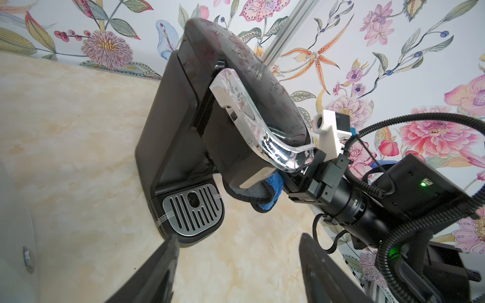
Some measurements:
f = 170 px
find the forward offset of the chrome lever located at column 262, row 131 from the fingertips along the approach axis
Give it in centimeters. It's 5 cm.
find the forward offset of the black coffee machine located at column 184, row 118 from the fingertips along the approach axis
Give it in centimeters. It's 10 cm.
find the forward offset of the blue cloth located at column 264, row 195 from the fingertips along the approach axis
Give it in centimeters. It's 11 cm.
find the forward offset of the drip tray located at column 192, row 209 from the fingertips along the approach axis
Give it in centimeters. It's 14 cm.
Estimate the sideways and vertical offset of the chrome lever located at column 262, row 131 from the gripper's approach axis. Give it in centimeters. It's 2 cm to the right and 4 cm up.
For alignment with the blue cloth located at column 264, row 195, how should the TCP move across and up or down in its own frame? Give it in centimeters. Aligning the claw with the blue cloth located at column 264, row 195 in gripper coordinates takes 3 cm to the right and 6 cm down.
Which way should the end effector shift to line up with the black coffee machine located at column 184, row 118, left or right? Looks like left.
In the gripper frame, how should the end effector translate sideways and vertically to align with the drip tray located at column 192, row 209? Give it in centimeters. In gripper coordinates, pointing the fingers straight at the drip tray located at column 192, row 209 calls for a shift of 8 cm to the left and 12 cm down.
